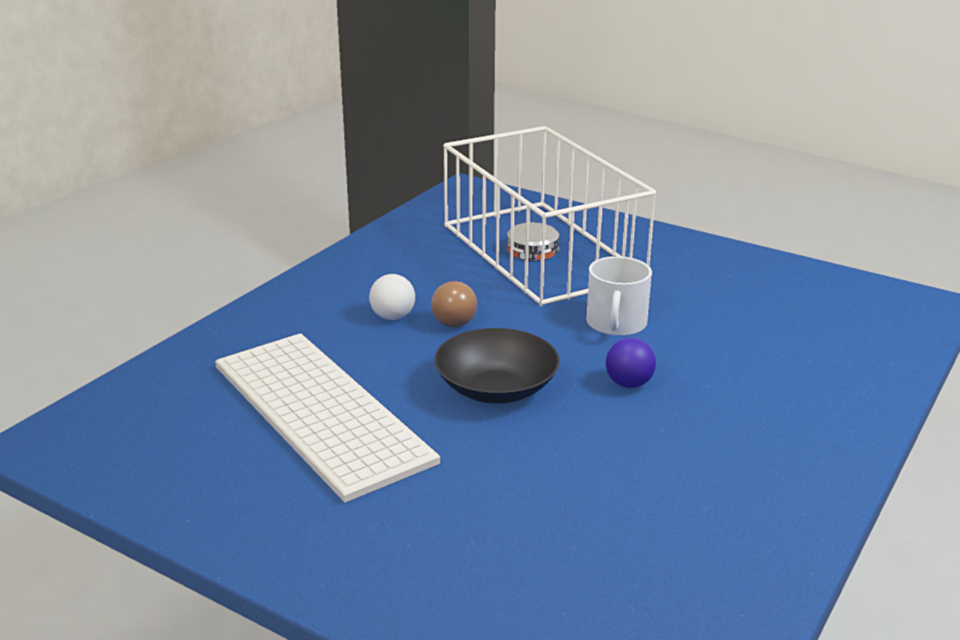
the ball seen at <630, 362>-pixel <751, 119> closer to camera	the ball seen at <630, 362>
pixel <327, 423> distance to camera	4.5 feet
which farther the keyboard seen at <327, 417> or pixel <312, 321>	pixel <312, 321>
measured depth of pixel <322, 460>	4.3 feet
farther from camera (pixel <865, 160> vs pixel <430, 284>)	pixel <865, 160>
